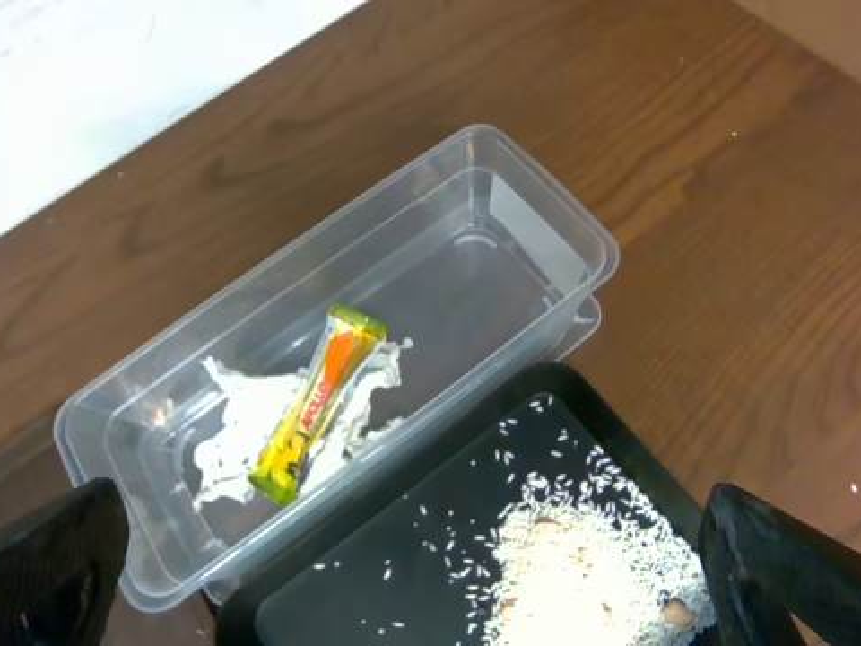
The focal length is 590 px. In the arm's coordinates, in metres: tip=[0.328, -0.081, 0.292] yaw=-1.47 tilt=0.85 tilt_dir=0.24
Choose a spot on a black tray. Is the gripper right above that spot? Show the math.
Black tray: pixel (429, 521)
Going straight down, the gripper lands at: (478, 565)
Gap right in the image ≈ -0.031 m
Gap up in the image ≈ 0.026 m
Image right, in the arm's axes = (cos(yaw), sin(yaw)) = (cos(-1.47), sin(-1.47)) = (0.101, -0.995)
Image up, in the arm's axes = (-sin(yaw), cos(yaw)) = (0.995, 0.101)
Move = gap right * image right + gap up * image up = -0.031 * (0.101, -0.995) + 0.026 * (0.995, 0.101) = (0.023, 0.033) m
Goal = tip + move = (0.328, -0.081) + (0.023, 0.033) = (0.351, -0.048) m
Length of the move = sqrt(0.023^2 + 0.033^2) = 0.040 m
Lined up (within 0.02 m)? 0.040 >= 0.02, so no
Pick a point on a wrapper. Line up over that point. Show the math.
Wrapper: pixel (314, 404)
Going straight down, the gripper lands at: (478, 565)
Gap right in the image ≈ -0.103 m
Gap up in the image ≈ 0.097 m
Image right, in the arm's axes = (cos(yaw), sin(yaw)) = (cos(-1.47), sin(-1.47)) = (0.101, -0.995)
Image up, in the arm's axes = (-sin(yaw), cos(yaw)) = (0.995, 0.101)
Move = gap right * image right + gap up * image up = -0.103 * (0.101, -0.995) + 0.097 * (0.995, 0.101) = (0.086, 0.112) m
Goal = tip + move = (0.328, -0.081) + (0.086, 0.112) = (0.414, 0.031) m
Length of the move = sqrt(0.086^2 + 0.112^2) = 0.141 m
Already lined up (within 0.02 m)? 0.141 >= 0.02, so no
